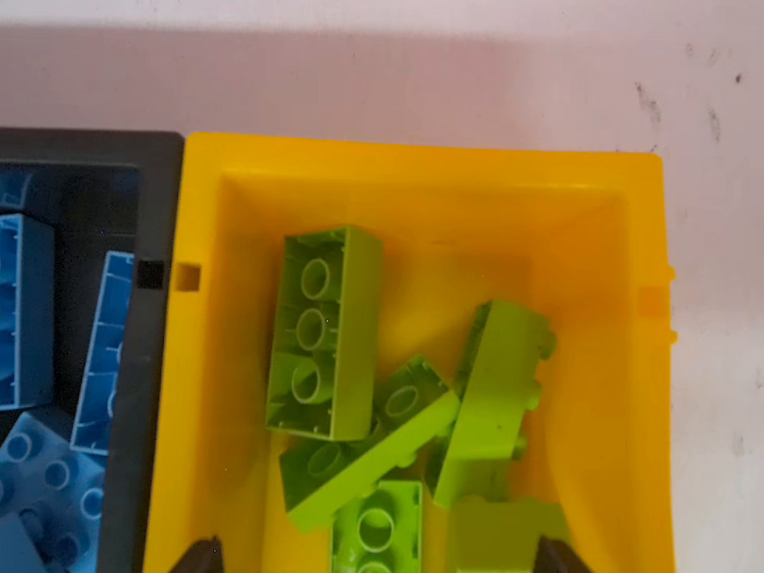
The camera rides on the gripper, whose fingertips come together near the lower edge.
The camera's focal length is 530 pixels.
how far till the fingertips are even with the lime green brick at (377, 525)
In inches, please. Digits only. 2.5
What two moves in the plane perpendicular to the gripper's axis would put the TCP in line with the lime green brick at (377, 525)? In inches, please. right 0.2, down 2.7
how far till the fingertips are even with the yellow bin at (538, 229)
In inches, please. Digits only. 3.4
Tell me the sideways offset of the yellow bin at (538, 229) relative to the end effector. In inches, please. right 2.1
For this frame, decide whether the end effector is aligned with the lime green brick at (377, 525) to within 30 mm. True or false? False.
